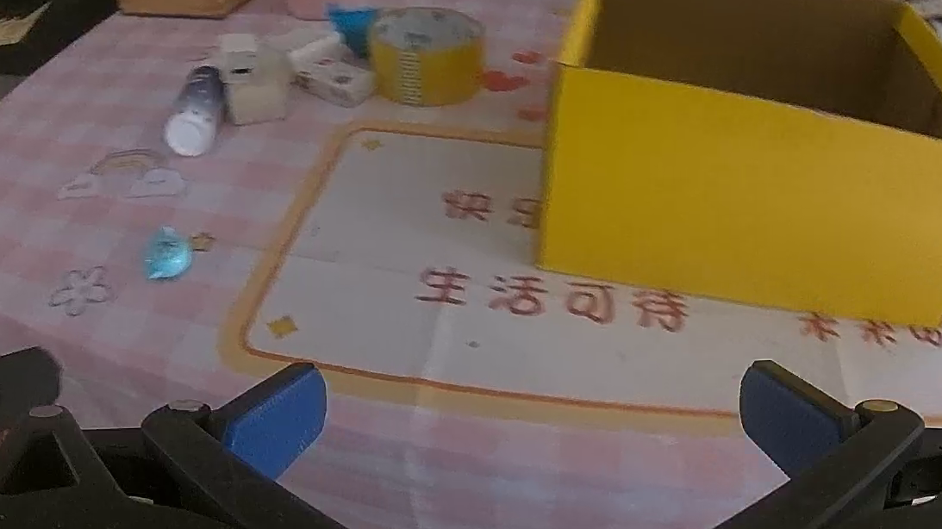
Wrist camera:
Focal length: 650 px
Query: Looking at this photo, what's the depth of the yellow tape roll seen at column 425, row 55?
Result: 42.3 cm
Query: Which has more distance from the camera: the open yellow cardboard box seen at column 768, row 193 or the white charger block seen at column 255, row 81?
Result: The white charger block
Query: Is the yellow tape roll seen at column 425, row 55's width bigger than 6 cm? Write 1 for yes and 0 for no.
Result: 1
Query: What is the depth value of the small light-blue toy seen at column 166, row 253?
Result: 30.4 cm
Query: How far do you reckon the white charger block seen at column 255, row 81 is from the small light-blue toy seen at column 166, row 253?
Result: 15.5 cm
